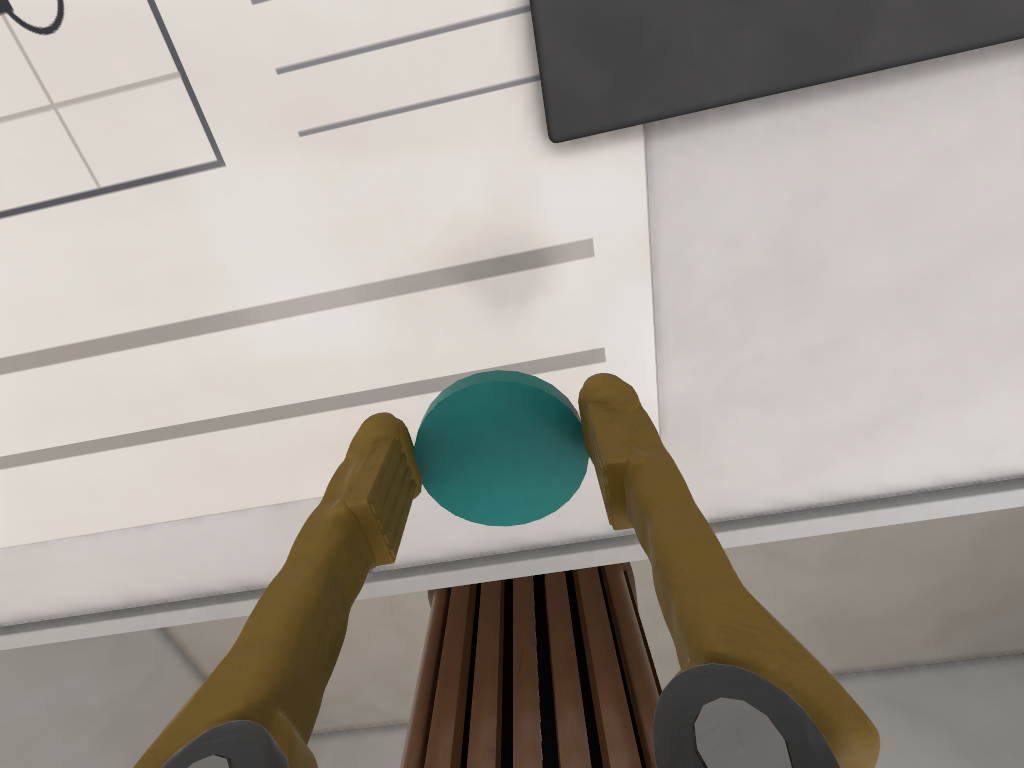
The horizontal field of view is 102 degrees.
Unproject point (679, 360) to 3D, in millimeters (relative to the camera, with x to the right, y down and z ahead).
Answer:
(107, -15, 268)

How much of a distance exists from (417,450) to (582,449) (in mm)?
52

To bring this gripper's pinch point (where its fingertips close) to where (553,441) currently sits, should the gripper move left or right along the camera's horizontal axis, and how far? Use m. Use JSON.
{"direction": "right", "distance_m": 0.018}

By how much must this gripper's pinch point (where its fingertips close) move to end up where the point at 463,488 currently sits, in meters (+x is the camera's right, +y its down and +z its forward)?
(-0.011, 0.018, 0.004)

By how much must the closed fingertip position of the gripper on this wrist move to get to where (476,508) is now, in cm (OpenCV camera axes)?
(-0.7, 2.6, 0.8)

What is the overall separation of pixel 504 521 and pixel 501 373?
5.4 cm

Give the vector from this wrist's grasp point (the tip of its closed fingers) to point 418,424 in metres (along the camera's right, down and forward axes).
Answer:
(-0.059, 0.011, 0.150)

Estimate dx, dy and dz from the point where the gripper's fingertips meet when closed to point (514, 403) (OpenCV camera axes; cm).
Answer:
(0.5, -1.1, -1.0)

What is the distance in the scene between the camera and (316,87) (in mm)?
203

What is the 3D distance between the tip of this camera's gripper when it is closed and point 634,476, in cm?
5.4

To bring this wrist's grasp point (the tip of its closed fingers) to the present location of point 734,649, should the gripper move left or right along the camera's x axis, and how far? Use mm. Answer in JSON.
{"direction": "right", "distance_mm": 34}

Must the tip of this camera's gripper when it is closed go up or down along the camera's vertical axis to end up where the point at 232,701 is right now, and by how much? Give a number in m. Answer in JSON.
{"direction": "down", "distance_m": 0.031}

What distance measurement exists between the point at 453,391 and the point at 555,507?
5.4 cm

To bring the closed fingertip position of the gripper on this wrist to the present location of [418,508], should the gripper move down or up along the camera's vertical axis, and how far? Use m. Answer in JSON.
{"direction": "down", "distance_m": 0.079}

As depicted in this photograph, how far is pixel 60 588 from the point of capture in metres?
0.36

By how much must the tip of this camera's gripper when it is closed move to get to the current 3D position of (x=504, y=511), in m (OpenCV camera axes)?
(0.002, 0.027, 0.008)

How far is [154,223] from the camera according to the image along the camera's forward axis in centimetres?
22.9

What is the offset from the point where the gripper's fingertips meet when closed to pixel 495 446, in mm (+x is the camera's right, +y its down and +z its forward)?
(-1, 3, -3)

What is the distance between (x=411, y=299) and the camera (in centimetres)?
24.8

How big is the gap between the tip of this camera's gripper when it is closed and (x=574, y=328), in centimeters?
13.8
